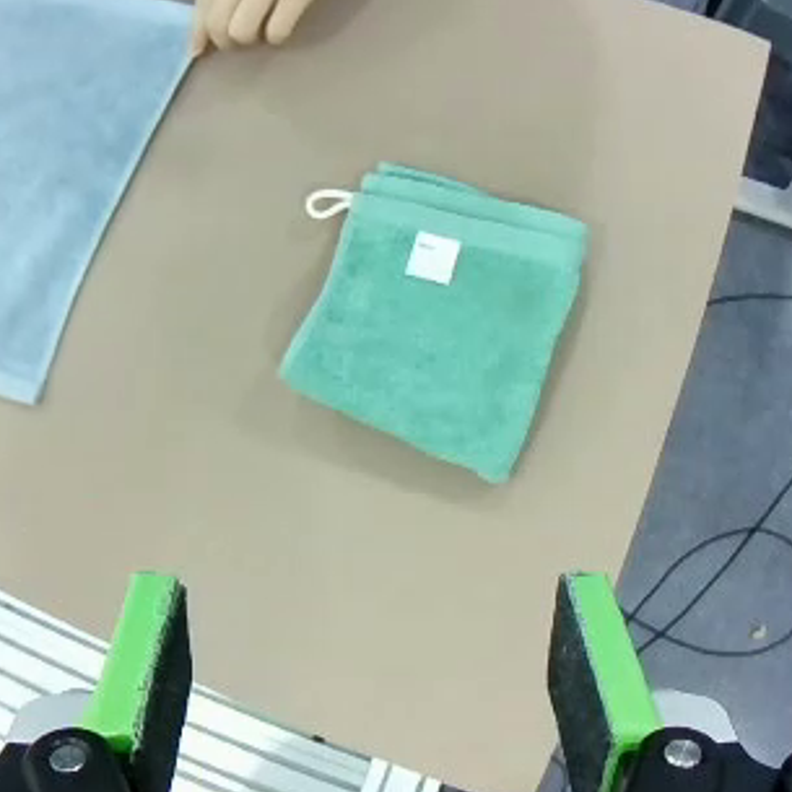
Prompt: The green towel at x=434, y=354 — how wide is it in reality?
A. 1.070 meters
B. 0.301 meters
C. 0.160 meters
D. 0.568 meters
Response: C.

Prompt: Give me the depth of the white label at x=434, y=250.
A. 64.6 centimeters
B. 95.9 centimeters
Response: A.

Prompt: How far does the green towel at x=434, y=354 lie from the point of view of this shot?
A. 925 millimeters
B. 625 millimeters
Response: B.

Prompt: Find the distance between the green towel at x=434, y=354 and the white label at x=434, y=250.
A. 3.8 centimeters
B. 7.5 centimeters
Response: B.

